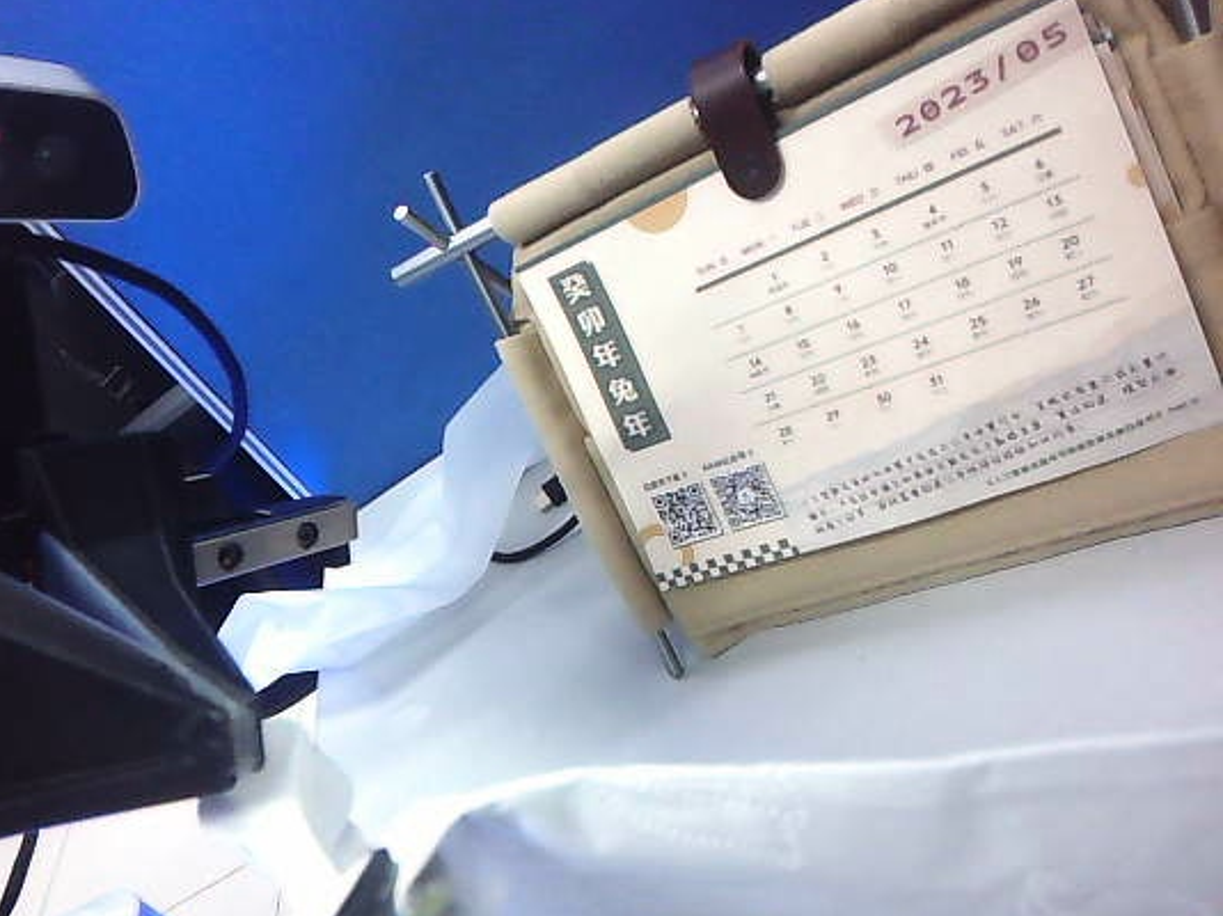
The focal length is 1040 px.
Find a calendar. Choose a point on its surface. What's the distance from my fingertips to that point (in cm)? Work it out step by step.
Where the fingertips would meet: at (406, 864), depth ≈ 9.6 cm
Calendar: at (951, 324), depth ≈ 27.0 cm
Forward = object depth - fingertip depth = 27.0 - 9.6 = 17.4 cm
Right of the fingertips ≈ 12.5 cm
Down from the fingertips ≈ -7.2 cm
Straight-line distance = sqrt(forward^2 + right^2 + down^2) = sqrt(17.4^2 + 12.5^2 + (-7.2)^2) = 22.6 cm
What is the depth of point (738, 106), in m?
0.27
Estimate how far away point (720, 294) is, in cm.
29.5
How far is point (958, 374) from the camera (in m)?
0.27
